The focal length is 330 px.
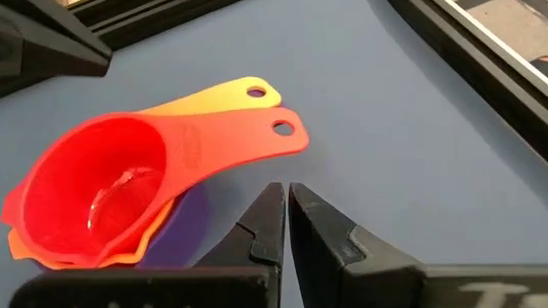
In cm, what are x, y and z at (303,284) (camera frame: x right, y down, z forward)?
(0.7, 3.3, 8.6)

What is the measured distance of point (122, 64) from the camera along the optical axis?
0.281 metres

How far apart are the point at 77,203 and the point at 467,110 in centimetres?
22.9

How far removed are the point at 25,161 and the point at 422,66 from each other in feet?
0.976

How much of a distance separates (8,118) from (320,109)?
10.35 inches

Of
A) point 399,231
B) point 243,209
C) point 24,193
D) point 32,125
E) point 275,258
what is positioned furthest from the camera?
point 32,125

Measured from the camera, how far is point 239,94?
0.583 ft

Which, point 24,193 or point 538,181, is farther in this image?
point 538,181

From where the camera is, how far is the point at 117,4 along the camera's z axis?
1.014ft

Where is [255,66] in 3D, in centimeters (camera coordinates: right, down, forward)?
(-1.4, -6.7, 25.2)

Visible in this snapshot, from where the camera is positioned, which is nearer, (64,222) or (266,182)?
(64,222)

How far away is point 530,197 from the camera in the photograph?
17.4 cm

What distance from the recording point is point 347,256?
63mm

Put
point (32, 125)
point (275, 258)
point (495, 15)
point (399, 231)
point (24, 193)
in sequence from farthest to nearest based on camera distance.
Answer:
point (495, 15) > point (32, 125) > point (399, 231) > point (24, 193) > point (275, 258)

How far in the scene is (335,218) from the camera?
8.1 centimetres

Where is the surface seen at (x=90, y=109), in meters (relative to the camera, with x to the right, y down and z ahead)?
(-0.148, -0.036, 0.260)

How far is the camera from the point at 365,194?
189mm

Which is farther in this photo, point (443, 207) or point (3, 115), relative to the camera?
point (3, 115)

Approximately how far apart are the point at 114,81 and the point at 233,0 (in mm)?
127

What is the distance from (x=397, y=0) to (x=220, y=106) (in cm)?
17.2

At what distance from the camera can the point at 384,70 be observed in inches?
9.03

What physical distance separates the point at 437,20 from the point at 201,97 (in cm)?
16.6

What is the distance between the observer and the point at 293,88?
9.24 inches
